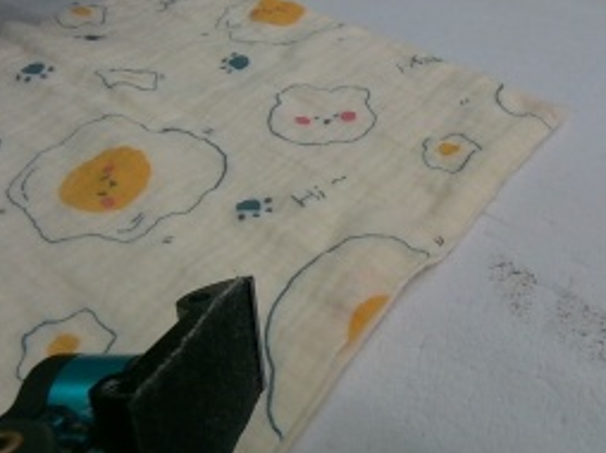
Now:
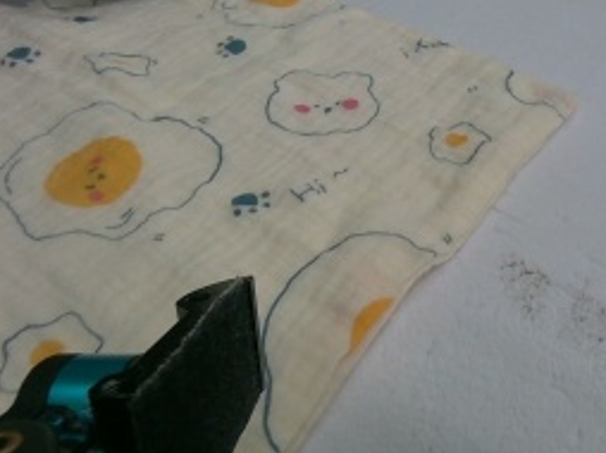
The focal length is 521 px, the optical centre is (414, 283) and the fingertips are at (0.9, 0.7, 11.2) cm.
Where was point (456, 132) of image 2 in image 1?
[448, 142]
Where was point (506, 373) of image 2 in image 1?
[495, 364]
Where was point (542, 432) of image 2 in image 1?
[528, 419]
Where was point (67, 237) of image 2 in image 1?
[81, 239]
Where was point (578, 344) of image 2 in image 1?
[562, 338]
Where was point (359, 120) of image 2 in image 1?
[356, 131]
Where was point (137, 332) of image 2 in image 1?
[147, 327]
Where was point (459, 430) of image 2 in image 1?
[450, 417]
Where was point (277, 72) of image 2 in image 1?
[279, 86]
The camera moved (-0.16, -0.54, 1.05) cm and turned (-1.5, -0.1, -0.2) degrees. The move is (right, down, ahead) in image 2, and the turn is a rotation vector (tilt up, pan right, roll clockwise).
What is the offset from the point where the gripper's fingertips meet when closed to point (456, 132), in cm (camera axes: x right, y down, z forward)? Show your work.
Match in image 1: (448, 142)
Lens distortion: small
Corrected for the turn = (448, 142) rotated by (1.5, 0.1, 0.2) degrees = (450, 127)
Disparity in x = 450 - 456 = -6 px, too small to triangulate
Depth: about 22.9 cm
Right of the camera = (x - centre x) * depth / focal length = (456 - 414) * 22.9 / 521 = 1.8 cm
Down from the camera = (y - centre y) * depth / focal length = (132 - 283) * 22.9 / 521 = -6.6 cm
Offset = (right, down, depth) - fingertips = (1.8, -6.6, 22.9) - (0.9, 0.7, 11.2) = (0.9, -7.3, 11.7) cm
If I closed now, would that point be between the fingertips? no
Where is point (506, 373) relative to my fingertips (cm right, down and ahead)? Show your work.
Match in image 1: (495, 364)
Lens distortion: small
Corrected for the turn = (495, 364) rotated by (1.5, 0.1, 0.2) degrees = (495, 350)
Disparity in y = 350 - 373 = -23 px
Pixels from centre = 350 - 283 = 67 px
Depth = (focal length * move down - pixels from centre * move ahead) / disparity = (521 * (-0.54) - 67 * 1.05) / (-23) = (-281.34 - 70.35) / (-23) = -351.69 / (-23) = 15.3 cm
Right of the camera = (x - centre x) * depth / focal length = (506 - 414) * 15.3 / 521 = 2.7 cm
Down from the camera = (y - centre y) * depth / focal length = (373 - 283) * 15.3 / 521 = 2.6 cm
Offset = (right, down, depth) - fingertips = (2.7, 2.6, 15.3) - (0.9, 0.7, 11.2) = (1.8, 1.9, 4.1) cm
If I closed now, would that point be between the fingertips? no
